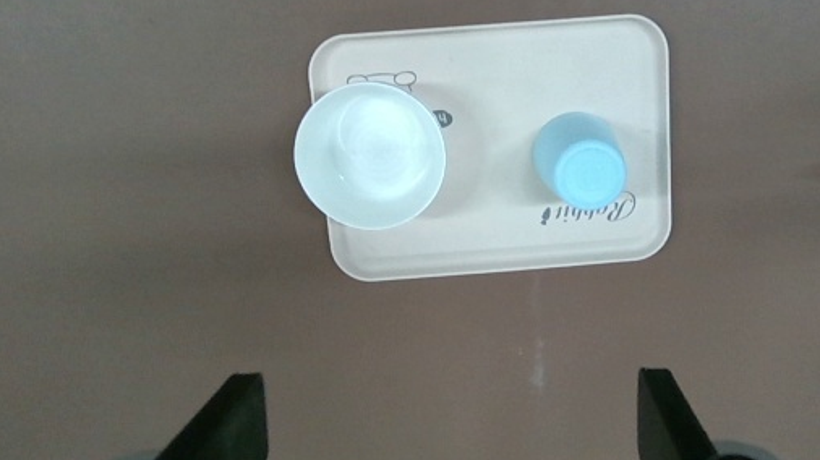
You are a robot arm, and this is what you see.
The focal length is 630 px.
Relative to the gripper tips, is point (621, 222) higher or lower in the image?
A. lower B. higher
B
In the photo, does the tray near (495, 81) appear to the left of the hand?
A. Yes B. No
B
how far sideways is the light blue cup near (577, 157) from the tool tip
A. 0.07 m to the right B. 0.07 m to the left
A
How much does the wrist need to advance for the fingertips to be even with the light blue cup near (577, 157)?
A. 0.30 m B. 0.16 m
A
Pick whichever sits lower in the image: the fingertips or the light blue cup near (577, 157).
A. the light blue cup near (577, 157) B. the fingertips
B
